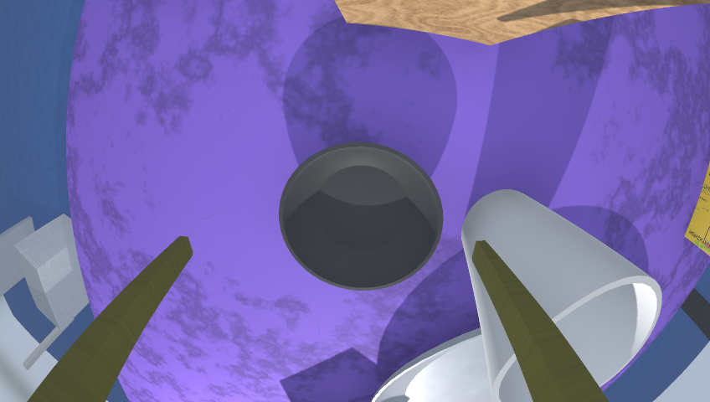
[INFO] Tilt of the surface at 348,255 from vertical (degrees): 49°
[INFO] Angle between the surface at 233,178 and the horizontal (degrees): 0°
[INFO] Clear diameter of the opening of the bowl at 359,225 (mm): 85 millimetres
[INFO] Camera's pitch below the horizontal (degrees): 67°
